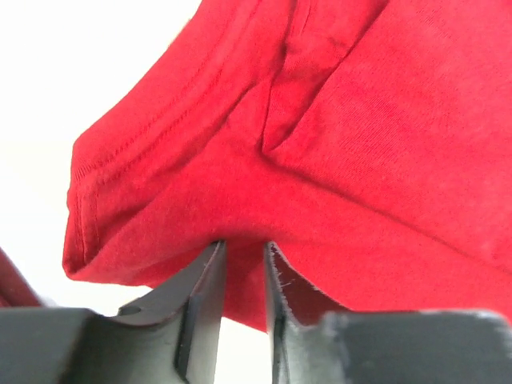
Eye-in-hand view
(1) fingertips—the red cloth at column 337, row 130 distance in mm?
Solution: 69 mm.
